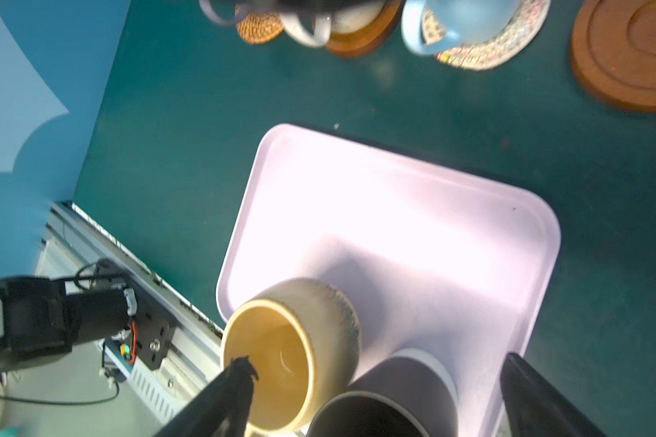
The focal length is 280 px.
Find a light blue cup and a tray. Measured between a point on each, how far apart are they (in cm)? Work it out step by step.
Light blue cup: at (473, 10), depth: about 20.2 cm
Tray: at (435, 243), depth: about 24.6 cm
Offset in the image plane: about 16.4 cm
Depth offset = 24.6 - 20.2 = 4.4 cm
Distance = sqrt(offset in the image plane^2 + depth offset^2) = sqrt(16.4^2 + 4.4^2) = 17.0 cm
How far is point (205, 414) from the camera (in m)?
0.07
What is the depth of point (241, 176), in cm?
34.8
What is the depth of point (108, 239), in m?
0.45
